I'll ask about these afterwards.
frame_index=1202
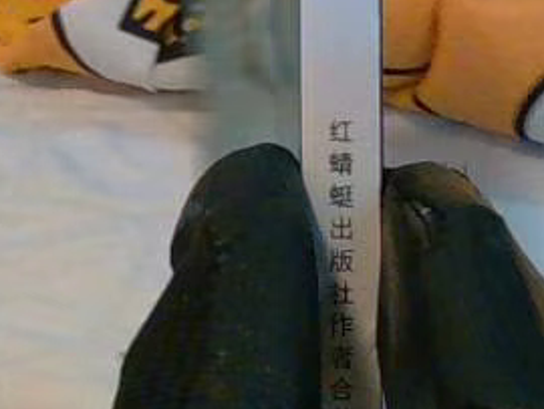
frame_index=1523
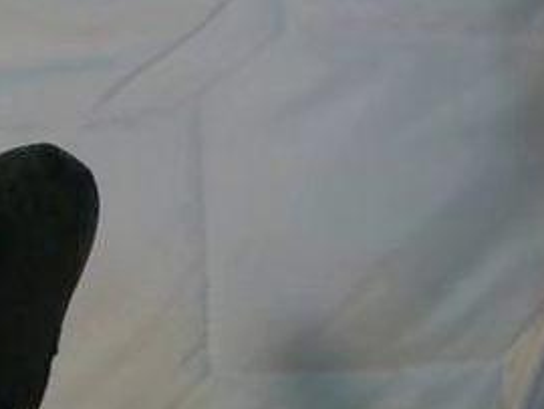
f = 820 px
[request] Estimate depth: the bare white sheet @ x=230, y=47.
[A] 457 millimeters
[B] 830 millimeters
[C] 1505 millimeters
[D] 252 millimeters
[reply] [D]
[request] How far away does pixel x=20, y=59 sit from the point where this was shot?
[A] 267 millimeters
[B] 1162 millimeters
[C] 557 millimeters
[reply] [A]
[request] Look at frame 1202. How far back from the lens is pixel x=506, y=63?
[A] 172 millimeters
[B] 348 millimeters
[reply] [B]
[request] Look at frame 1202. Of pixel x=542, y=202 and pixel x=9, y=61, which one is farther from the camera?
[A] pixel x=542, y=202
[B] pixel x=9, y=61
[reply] [B]
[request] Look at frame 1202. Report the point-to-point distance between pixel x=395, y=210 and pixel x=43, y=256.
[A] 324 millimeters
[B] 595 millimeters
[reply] [A]
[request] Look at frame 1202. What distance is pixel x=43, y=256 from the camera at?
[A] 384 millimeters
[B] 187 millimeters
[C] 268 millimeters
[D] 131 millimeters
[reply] [A]
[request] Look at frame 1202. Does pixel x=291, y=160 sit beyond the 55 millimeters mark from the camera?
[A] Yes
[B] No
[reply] [A]
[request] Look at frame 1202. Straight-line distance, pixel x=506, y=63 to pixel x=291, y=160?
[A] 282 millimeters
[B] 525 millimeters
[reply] [A]
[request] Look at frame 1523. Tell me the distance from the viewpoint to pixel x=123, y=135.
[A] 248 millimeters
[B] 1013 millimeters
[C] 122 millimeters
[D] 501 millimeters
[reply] [A]
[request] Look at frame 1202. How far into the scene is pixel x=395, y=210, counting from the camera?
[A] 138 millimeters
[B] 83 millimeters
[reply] [B]
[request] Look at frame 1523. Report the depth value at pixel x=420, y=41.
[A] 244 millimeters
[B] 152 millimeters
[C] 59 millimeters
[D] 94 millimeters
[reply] [A]
